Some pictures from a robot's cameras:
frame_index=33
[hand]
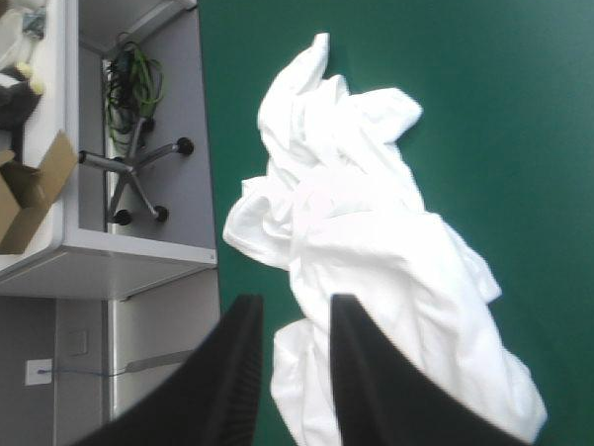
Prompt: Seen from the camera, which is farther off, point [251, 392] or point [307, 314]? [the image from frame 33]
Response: point [307, 314]

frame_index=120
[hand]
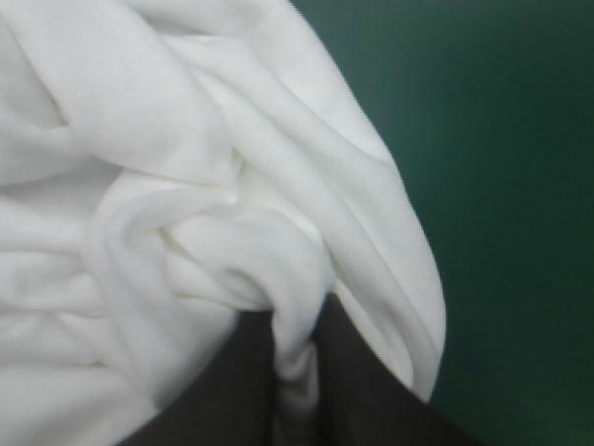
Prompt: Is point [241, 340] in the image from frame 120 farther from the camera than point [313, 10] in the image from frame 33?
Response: no

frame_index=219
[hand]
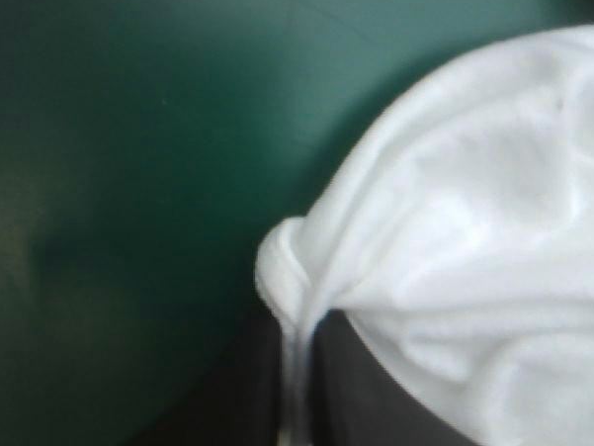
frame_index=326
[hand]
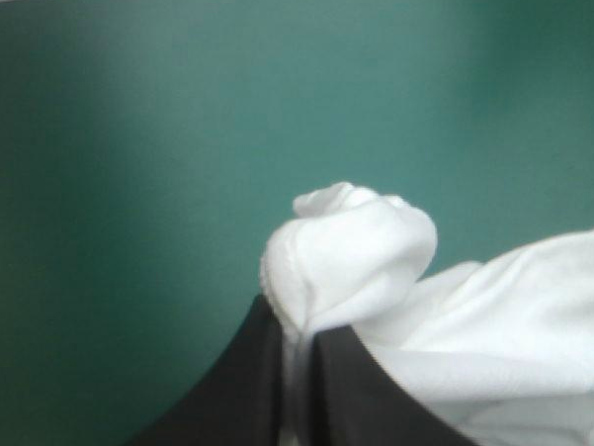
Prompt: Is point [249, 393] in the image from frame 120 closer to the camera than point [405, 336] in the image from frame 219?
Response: yes

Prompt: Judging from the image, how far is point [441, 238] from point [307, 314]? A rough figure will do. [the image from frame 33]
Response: 129 mm

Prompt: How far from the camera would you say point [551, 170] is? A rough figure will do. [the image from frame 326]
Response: 548 mm

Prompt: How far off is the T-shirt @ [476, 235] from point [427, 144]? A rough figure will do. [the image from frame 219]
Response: 25 mm

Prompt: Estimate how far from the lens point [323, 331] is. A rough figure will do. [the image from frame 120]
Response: 97 mm

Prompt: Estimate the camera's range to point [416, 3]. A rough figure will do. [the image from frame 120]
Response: 133 mm

